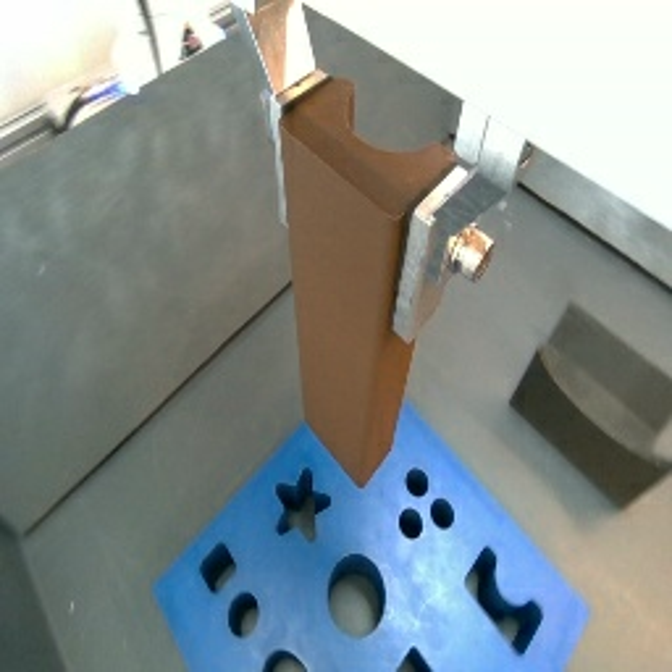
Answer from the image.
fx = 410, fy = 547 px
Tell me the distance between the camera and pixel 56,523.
36.9 cm
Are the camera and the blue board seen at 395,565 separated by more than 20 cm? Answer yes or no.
yes
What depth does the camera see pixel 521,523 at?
36.2 cm
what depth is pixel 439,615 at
28.7 cm
